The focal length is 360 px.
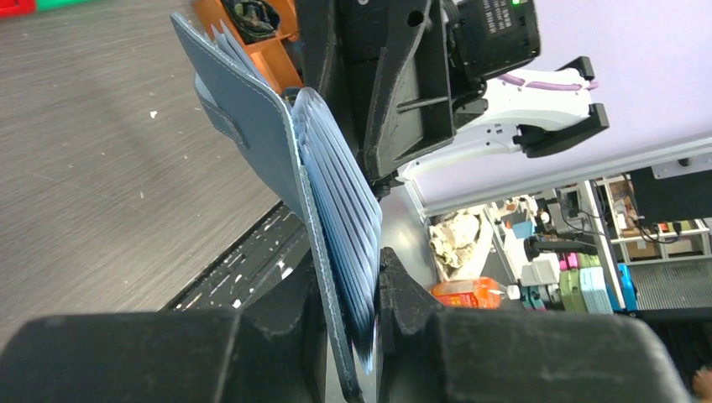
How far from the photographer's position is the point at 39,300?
1.059 ft

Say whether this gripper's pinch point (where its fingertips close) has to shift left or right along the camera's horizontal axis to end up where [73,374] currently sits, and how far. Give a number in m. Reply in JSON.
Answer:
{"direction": "left", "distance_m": 0.021}

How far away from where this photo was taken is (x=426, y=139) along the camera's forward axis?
0.641 feet

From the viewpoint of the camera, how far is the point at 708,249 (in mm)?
3951

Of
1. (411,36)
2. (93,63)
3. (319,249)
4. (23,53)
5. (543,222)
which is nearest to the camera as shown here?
(319,249)

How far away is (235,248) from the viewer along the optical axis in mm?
500

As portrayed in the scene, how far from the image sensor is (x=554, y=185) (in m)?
0.826

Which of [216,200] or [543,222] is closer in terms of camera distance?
[216,200]

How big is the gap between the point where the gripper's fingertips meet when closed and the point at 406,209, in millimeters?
788

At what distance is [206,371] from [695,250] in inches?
218.07

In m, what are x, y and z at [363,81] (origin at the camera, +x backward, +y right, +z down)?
(-0.198, 0.005, -0.067)

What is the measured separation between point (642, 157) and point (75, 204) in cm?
94.0

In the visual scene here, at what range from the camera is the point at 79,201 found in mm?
364

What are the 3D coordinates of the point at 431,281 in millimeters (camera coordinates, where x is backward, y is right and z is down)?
(-944, 198, 203)

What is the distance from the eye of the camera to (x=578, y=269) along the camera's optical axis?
14.669 feet

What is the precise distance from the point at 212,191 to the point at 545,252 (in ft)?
4.473

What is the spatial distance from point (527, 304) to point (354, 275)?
203.65 inches

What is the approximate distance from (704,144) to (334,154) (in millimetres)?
874

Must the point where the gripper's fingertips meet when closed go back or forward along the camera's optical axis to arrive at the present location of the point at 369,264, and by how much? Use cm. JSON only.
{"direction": "back", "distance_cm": 3.9}

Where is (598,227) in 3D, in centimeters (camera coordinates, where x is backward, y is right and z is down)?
(-93.5, 63.1, 6.1)

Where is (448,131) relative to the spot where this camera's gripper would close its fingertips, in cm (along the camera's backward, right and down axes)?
(-4.4, 5.2, -5.6)

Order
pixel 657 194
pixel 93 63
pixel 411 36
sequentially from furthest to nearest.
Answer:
pixel 657 194, pixel 93 63, pixel 411 36

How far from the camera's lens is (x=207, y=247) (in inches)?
18.34

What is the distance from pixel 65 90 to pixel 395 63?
39.2 cm

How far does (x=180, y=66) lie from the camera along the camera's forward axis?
49.2 centimetres

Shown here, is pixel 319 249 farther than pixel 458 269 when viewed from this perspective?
No

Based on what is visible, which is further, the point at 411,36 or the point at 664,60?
the point at 664,60
